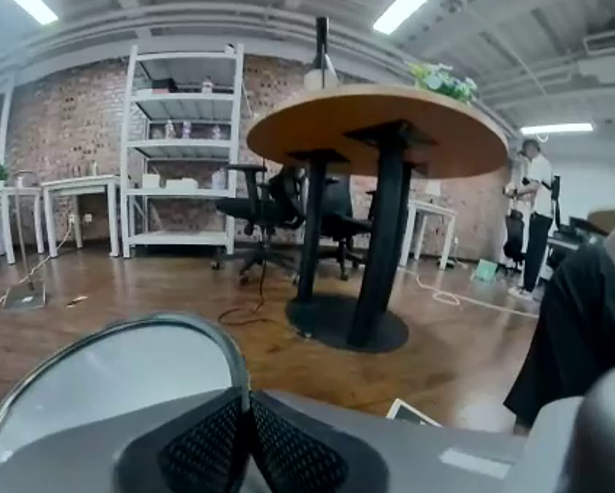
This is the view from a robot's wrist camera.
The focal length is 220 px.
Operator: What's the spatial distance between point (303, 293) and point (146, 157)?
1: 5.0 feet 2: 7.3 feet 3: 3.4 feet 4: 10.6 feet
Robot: 2
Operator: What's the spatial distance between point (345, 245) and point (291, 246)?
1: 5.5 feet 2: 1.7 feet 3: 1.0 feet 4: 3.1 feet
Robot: 4
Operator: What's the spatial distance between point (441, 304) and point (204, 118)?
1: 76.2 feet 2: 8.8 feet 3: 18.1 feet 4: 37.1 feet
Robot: 2
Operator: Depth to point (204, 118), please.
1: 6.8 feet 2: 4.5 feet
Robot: 1
